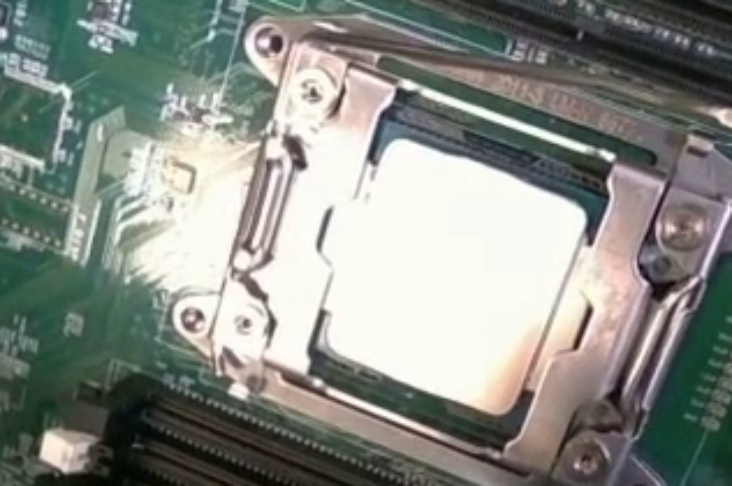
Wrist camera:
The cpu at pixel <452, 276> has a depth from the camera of 163 mm.
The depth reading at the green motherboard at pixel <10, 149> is 183 mm.
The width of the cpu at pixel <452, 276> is 43 mm.
